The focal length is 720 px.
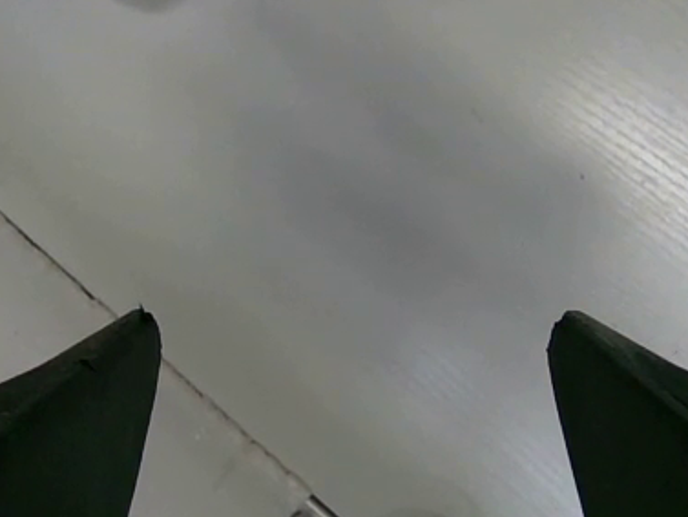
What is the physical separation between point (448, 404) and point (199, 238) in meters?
0.173

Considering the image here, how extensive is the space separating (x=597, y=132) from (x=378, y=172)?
116 millimetres

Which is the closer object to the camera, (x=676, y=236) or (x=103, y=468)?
(x=103, y=468)

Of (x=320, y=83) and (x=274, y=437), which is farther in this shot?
(x=274, y=437)

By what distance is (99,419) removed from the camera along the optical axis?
117 millimetres

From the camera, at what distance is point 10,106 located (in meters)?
0.460

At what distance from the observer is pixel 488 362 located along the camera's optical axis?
0.386 meters

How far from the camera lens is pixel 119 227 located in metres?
0.446

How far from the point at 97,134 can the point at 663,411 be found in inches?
16.18

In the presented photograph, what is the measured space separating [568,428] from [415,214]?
0.256 m

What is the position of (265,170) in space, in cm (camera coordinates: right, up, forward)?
(-4.5, 5.0, 41.2)

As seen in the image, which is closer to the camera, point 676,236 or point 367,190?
point 676,236

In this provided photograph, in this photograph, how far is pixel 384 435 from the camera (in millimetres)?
410

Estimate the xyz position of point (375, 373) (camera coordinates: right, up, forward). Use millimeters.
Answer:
(18, -64, 407)

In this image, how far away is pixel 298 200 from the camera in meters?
0.408

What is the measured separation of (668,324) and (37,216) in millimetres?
380

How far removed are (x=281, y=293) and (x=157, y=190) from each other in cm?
9.9

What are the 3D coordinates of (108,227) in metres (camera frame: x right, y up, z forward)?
(-0.146, 0.020, 0.449)

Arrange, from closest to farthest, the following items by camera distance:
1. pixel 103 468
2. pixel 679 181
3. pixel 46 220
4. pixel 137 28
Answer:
pixel 103 468 < pixel 679 181 < pixel 137 28 < pixel 46 220

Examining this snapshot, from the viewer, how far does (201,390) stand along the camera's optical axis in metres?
0.442

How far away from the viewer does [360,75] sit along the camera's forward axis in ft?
1.270

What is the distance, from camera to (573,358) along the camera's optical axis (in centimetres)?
13.3

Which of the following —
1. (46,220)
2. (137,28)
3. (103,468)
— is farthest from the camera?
(46,220)
